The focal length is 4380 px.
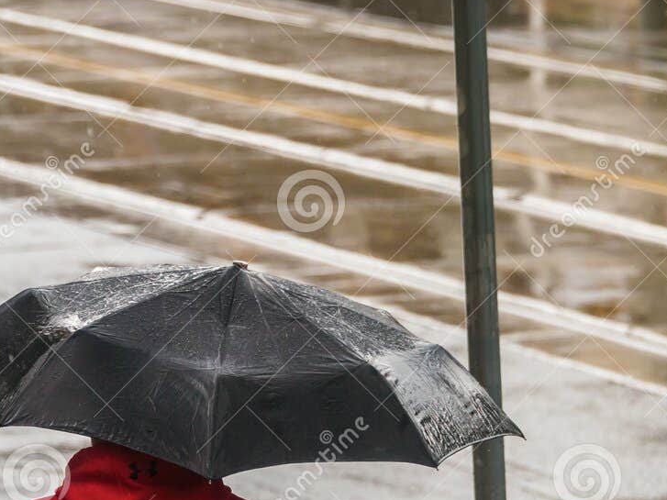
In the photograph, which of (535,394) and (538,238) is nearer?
(535,394)

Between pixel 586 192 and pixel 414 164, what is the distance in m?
2.11

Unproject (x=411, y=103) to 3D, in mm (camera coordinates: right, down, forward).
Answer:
(625, -1177, 35212)

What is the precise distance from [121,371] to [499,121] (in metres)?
26.0

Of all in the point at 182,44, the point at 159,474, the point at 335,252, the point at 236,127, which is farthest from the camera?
the point at 182,44

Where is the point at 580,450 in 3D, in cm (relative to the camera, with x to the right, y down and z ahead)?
(110, 90, 1958)

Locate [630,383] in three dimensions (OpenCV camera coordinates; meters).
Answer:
(1.45, 0.65, 21.48)

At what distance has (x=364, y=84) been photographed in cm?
3645

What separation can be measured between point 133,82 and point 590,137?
501cm

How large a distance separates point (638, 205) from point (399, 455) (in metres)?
20.8

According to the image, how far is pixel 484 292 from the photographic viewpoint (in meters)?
9.39

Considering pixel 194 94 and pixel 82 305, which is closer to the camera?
pixel 82 305

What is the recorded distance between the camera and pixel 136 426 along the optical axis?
7398mm

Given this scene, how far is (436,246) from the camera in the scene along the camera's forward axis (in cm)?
2669

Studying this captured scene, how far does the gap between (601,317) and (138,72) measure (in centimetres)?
1374

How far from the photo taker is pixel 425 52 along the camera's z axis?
39237 millimetres

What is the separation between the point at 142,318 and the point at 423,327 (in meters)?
15.1

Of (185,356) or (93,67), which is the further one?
(93,67)

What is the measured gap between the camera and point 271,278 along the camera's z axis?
8.37m

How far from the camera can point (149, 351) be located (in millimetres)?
7823

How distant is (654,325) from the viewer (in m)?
23.5

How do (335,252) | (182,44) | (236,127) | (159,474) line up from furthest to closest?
(182,44), (236,127), (335,252), (159,474)

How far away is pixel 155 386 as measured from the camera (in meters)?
7.57
